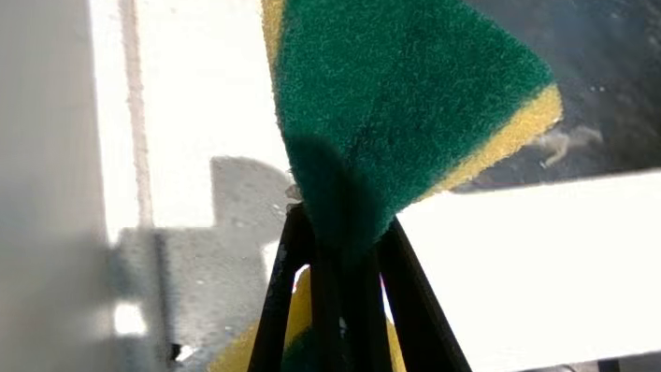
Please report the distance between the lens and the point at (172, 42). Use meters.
0.349 meters
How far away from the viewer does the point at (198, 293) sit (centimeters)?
32.5 centimeters
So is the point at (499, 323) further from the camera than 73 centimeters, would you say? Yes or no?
No
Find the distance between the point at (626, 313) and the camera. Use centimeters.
33.9 centimeters
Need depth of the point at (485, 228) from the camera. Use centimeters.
33.9 centimeters
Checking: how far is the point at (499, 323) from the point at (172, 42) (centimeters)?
24.1 centimeters
